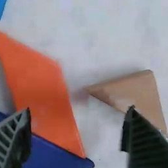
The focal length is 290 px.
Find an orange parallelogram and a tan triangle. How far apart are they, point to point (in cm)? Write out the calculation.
Orange parallelogram: pixel (34, 87), depth: about 13.8 cm
Tan triangle: pixel (134, 93), depth: about 13.8 cm
Offset across the image: about 4.7 cm
Depth offset = 13.8 - 13.8 = 0.0 cm
Straight-line distance = sqrt(offset across the image^2 + depth offset^2) = sqrt(4.7^2 + 0.0^2) = 4.7 cm
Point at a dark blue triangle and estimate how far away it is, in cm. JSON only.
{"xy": [47, 161], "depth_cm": 14.2}
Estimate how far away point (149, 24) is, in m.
0.140
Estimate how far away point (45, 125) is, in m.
0.141
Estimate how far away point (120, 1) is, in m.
0.138
